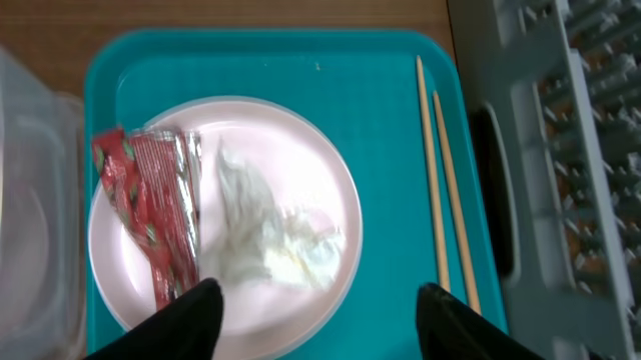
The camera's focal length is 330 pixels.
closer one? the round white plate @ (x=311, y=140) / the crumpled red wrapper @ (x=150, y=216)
the crumpled red wrapper
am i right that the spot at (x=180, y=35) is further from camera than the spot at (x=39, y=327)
yes
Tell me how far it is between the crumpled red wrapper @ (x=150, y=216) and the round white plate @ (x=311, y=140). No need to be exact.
123 mm
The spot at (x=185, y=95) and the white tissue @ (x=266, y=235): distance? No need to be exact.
130 mm
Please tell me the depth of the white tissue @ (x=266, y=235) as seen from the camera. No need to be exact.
248 mm
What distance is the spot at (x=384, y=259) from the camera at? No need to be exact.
266 mm
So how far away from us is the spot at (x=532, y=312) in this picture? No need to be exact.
247 mm
